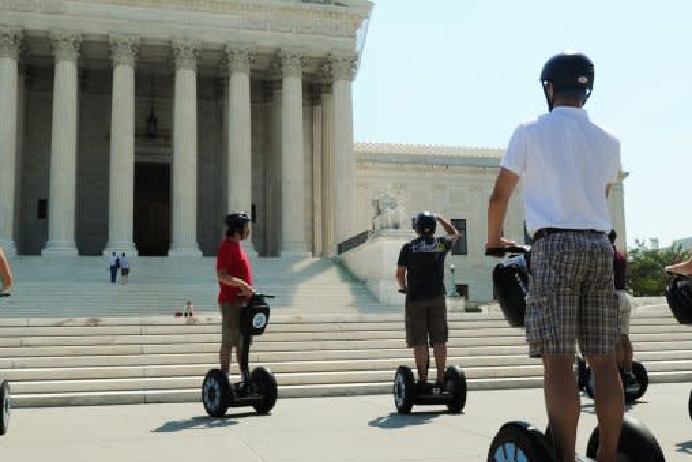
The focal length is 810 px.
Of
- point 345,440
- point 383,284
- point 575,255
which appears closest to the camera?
point 575,255

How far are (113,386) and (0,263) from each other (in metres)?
4.96

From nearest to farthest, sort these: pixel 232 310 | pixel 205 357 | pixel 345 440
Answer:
pixel 345 440 → pixel 232 310 → pixel 205 357

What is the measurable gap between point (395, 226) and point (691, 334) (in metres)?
16.1

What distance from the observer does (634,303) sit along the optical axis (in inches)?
1363

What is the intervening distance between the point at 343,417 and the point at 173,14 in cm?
3393

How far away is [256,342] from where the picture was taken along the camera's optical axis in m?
15.6

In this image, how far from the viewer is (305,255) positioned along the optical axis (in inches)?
1542

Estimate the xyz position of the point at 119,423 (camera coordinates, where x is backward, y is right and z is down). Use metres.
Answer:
(-9.24, -2.54, 2.16)

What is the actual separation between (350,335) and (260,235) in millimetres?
28312

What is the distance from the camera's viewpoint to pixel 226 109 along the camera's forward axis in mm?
43427

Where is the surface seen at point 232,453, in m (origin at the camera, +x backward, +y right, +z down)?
(-6.65, -0.92, 1.81)

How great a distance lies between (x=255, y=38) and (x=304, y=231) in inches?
390

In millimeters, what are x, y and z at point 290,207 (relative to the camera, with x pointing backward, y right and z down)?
(-39884, -2669, -1123)

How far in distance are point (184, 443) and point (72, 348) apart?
8.43m

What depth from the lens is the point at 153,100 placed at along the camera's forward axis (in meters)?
45.8

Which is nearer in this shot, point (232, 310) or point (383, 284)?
point (232, 310)

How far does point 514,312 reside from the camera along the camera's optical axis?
4271mm

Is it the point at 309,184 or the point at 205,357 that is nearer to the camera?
the point at 205,357

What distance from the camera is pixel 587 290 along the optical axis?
12.6 feet

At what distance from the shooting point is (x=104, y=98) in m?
45.4

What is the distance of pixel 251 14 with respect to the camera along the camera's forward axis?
4063cm

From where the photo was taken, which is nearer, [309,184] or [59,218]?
[59,218]
